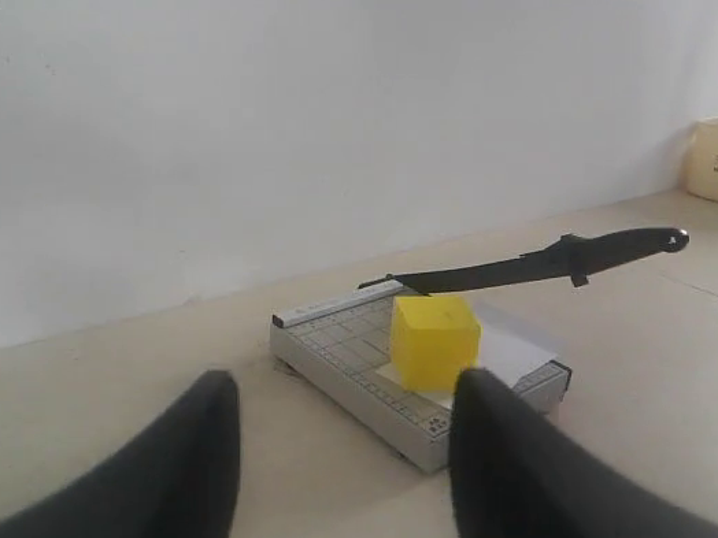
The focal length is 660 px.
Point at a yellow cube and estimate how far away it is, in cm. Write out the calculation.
Position in the image: (436, 329)
Edge pixels: (435, 297), (435, 390)
Size in the image = 390 - 297 = 93 px
Actual size ~ 8.0 cm
Distance = focal length * actual size / size in the image = 660 * 8.0 / 93 = 56.8 cm
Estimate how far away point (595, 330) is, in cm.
76.2
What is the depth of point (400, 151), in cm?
86.7
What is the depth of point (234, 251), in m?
0.767
